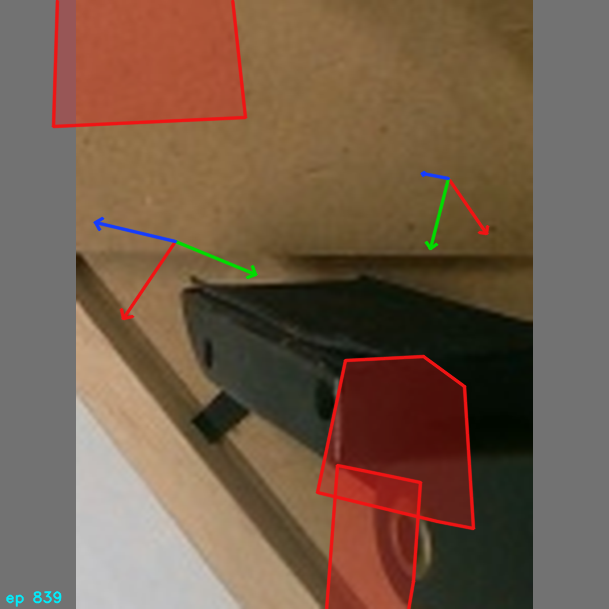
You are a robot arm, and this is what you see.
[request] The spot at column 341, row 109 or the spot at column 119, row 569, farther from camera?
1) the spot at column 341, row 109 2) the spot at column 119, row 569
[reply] 2)
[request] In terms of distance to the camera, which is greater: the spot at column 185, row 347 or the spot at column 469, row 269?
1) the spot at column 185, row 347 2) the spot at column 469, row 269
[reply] 1)
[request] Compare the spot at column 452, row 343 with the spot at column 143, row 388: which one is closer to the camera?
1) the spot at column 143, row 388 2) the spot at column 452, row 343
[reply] 2)
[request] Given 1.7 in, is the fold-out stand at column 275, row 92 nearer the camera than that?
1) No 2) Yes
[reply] 1)
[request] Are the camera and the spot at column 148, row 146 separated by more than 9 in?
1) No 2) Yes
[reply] 1)
